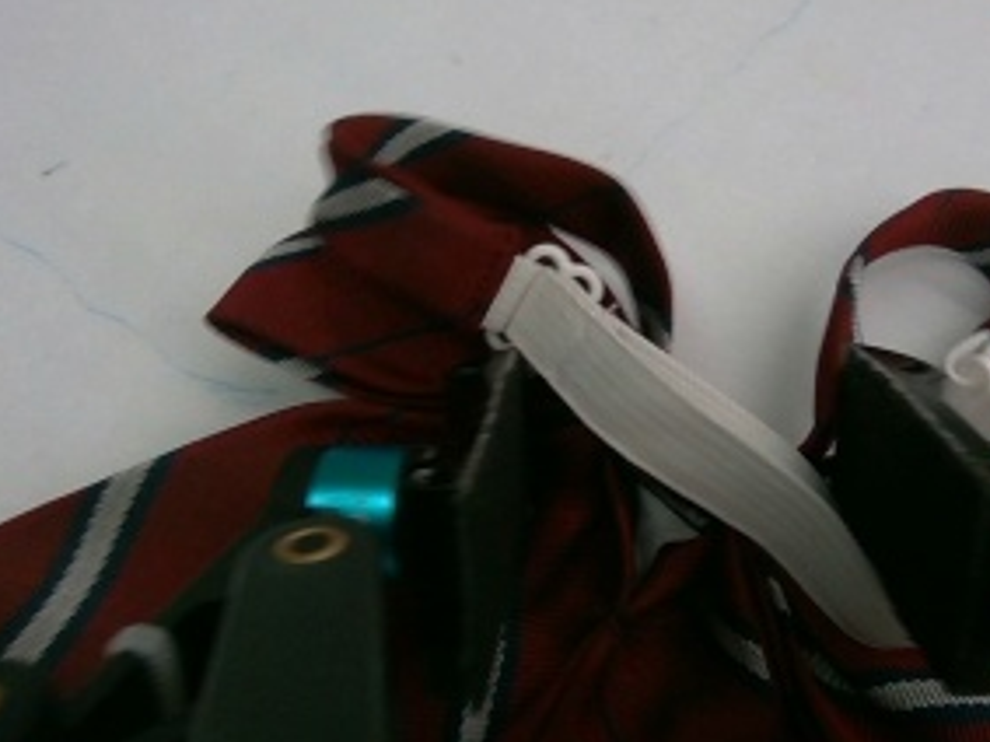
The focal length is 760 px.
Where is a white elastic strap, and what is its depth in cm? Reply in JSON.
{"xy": [673, 425], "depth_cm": 8.5}
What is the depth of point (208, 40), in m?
0.152
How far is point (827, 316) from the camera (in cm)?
13.2
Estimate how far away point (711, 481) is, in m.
0.085
